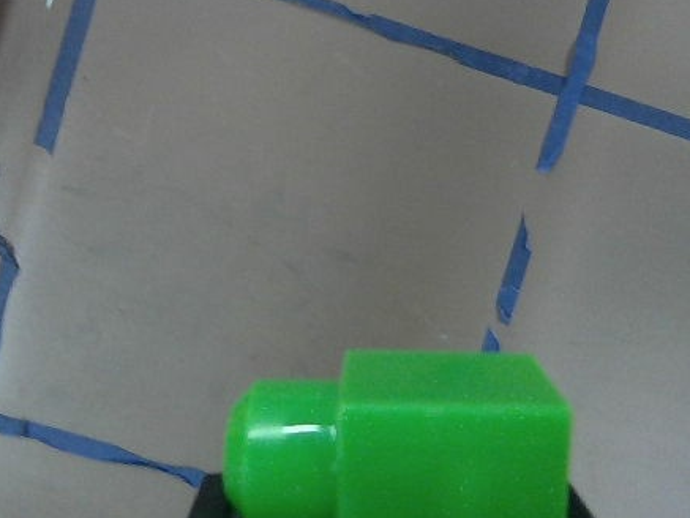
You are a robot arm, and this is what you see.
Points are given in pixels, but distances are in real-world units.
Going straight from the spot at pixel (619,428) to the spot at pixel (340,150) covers 203 millimeters.
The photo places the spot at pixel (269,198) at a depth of 356 millimeters.
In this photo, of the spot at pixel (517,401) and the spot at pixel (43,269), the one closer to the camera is the spot at pixel (517,401).
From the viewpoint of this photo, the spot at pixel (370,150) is 358 millimeters away.
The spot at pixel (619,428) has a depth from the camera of 381 millimeters.
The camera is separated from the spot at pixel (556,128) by 363 millimeters.
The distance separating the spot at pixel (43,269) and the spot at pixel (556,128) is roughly 261 millimeters.
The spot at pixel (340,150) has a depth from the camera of 357 millimeters.
